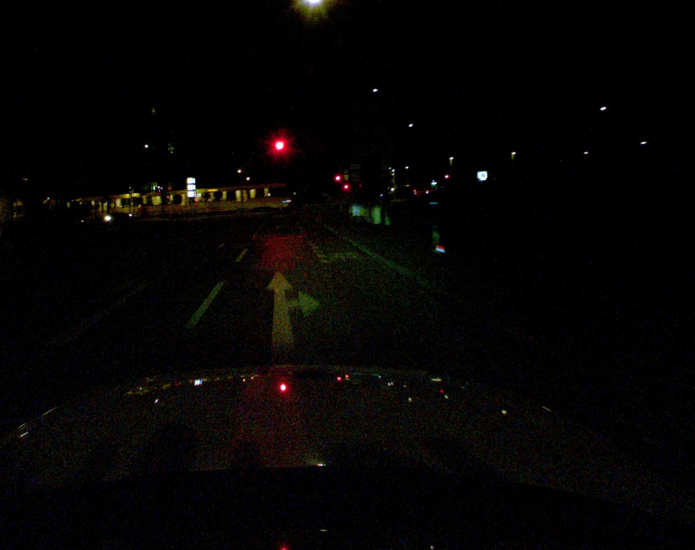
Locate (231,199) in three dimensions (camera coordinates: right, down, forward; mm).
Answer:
(-14523, -9009, 53452)

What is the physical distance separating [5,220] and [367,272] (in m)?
27.7

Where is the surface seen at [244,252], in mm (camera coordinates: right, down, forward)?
(-3045, -611, 12825)

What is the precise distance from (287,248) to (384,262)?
4187 millimetres

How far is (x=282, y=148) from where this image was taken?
35.4m

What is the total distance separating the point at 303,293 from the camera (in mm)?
7335

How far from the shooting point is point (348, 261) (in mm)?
10804

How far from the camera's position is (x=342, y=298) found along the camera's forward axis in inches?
277

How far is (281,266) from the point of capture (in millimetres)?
10040

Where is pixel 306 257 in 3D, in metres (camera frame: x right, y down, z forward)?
(-1.09, -0.43, 11.57)

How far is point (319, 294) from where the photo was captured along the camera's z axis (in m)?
7.22

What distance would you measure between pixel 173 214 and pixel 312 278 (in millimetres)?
50005

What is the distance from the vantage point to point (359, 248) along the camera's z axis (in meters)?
13.2

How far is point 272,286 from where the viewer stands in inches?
308

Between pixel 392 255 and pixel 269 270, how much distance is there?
3.07 metres

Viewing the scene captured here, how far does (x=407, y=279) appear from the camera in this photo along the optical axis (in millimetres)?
8525
